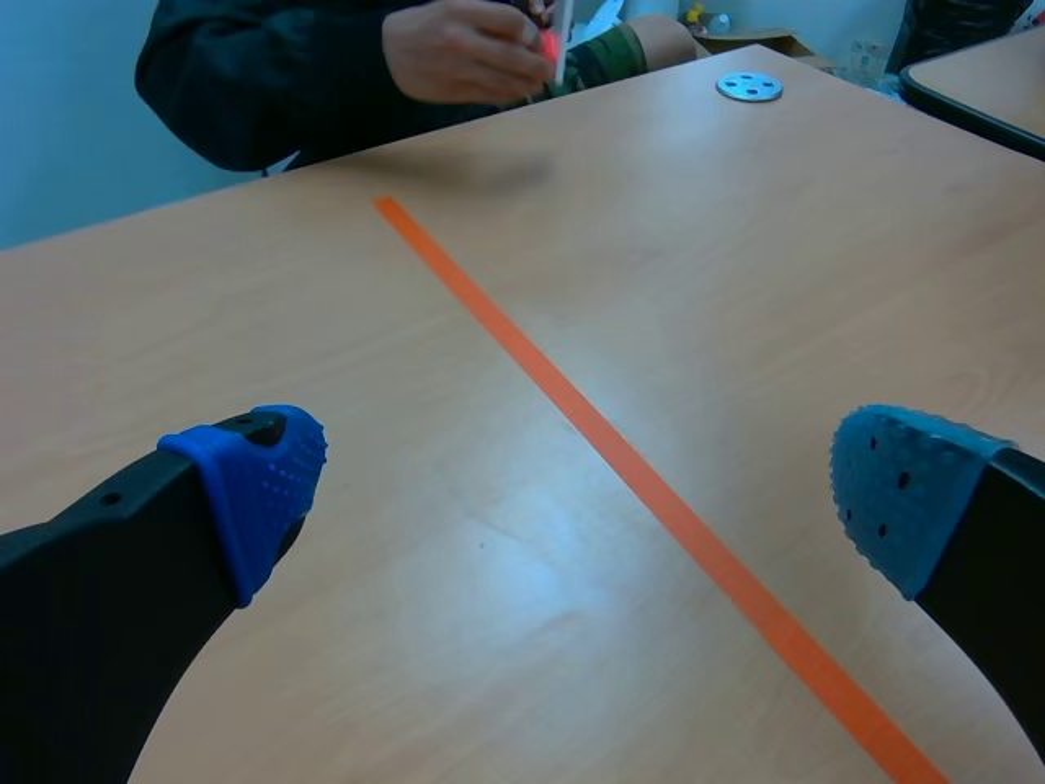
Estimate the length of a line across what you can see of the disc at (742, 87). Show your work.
Physical size ≈ 7.2 cm
Edges: (715, 87), (782, 87)
Apparent size = 782 - 715 = 67 px
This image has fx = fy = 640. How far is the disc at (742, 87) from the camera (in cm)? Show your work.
Distance from the camera = focal length · physical size / apparent size = 640 · 7.2 / 67 = 68.8 cm
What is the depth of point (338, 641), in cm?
30.6
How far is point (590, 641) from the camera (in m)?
0.307
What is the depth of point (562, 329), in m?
0.444
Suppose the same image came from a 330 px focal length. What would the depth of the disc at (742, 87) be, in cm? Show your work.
Distance from the camera = focal length · physical size / apparent size = 330 · 7.2 / 67 = 35.5 cm
